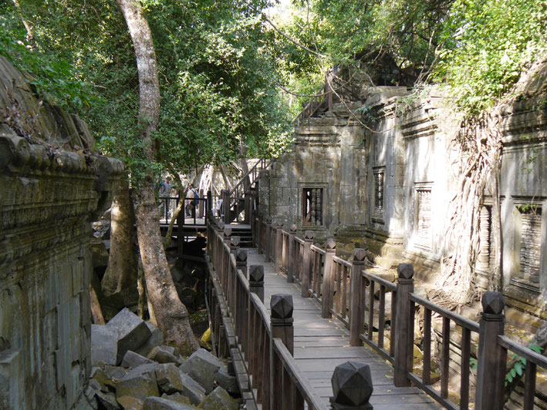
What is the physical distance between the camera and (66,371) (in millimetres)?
4151

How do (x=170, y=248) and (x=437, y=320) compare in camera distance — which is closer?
(x=437, y=320)

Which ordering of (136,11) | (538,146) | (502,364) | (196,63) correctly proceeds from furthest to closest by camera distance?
(196,63) > (136,11) > (538,146) > (502,364)

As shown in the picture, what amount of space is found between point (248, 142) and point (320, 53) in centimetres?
312

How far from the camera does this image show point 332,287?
318 inches

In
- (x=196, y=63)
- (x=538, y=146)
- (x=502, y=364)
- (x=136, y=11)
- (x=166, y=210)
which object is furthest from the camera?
(x=166, y=210)

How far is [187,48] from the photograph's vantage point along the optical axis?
1290 cm

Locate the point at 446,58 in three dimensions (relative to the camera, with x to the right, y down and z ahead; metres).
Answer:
(3.28, -2.78, 10.97)

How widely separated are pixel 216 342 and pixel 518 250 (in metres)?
6.16

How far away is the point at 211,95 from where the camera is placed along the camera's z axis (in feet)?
41.2

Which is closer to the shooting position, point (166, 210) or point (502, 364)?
point (502, 364)

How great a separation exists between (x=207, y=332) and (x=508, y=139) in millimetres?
8347

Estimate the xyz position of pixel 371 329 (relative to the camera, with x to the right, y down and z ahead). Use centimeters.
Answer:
(110, 140, 625)

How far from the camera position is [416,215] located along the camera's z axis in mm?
13773

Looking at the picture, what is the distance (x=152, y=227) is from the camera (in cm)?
1173

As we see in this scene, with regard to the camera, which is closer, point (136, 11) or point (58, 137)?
point (58, 137)

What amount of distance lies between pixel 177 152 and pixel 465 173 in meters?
6.06

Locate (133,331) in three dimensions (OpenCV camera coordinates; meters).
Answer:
(-2.04, 1.83, 8.10)

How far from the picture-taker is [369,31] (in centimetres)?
1502

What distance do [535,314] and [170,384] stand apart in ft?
18.7

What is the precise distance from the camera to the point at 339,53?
1572 cm

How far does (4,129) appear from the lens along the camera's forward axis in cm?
289

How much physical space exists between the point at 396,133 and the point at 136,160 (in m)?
7.04
